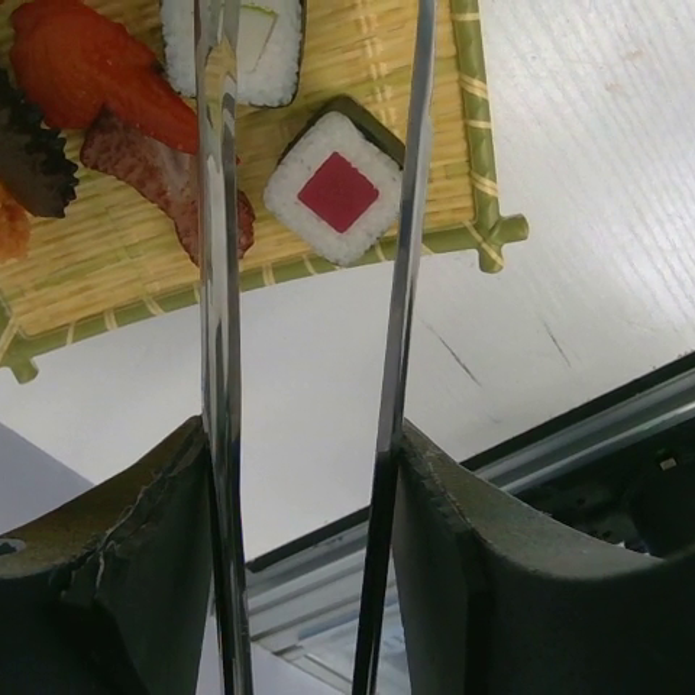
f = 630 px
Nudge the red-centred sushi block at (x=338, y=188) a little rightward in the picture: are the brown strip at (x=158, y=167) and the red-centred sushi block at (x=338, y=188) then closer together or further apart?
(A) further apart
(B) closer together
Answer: (A)
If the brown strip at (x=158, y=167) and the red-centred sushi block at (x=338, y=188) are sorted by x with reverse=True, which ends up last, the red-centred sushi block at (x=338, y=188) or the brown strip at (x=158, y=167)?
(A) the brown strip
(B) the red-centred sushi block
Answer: (A)
